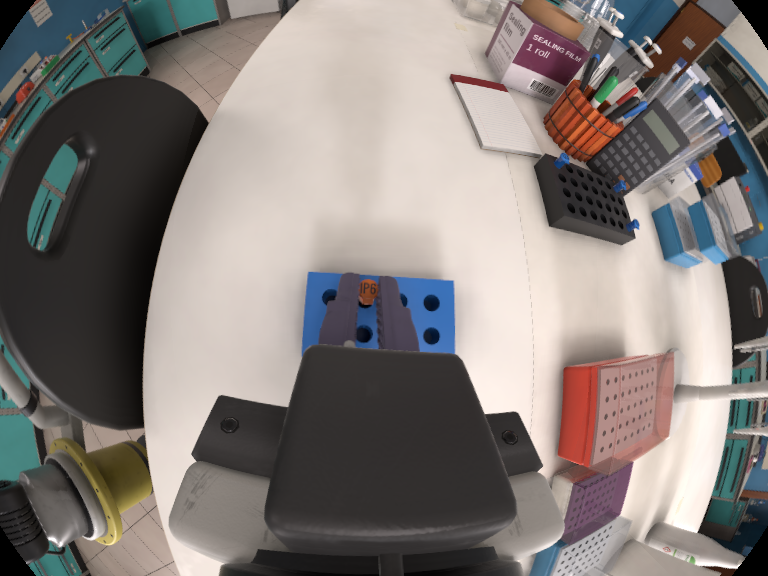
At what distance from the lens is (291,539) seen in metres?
0.020

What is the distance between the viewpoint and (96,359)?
13.3 cm

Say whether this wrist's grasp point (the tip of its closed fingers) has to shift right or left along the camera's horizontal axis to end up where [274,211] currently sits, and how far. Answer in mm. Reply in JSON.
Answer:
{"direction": "left", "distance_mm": 88}

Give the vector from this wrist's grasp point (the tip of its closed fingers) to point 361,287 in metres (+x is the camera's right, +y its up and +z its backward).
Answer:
(-0.003, -0.001, 0.009)

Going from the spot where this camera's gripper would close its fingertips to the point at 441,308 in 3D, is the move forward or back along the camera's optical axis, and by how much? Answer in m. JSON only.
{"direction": "forward", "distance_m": 0.027}

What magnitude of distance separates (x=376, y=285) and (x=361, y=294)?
0.034ft

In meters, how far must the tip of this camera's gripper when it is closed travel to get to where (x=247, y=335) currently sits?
0.110

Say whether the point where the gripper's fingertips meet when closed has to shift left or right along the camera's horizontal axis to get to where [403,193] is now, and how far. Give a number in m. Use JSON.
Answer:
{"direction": "right", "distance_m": 0.028}

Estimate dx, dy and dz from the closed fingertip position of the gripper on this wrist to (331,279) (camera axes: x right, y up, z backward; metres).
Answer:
(-0.027, 0.005, -0.022)

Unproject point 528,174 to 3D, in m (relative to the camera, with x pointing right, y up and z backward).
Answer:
(0.172, 0.135, -0.273)

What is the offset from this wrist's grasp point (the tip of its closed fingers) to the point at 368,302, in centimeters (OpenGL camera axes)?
(0.1, -0.9, 1.0)

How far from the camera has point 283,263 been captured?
0.702ft

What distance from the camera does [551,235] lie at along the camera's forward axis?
0.255m

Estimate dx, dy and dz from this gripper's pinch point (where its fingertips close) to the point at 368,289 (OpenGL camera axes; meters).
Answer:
(0.001, -0.002, 0.009)

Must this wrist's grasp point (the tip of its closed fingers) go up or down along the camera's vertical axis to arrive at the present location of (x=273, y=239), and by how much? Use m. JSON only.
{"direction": "up", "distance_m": 0.041}

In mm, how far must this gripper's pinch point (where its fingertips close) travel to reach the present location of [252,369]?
116

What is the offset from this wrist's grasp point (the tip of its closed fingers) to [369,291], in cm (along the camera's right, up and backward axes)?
(0.1, -0.3, 0.9)

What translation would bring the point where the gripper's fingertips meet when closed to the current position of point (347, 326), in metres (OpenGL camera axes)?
(-0.005, -0.017, 0.056)

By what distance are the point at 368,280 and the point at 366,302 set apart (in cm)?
1.3
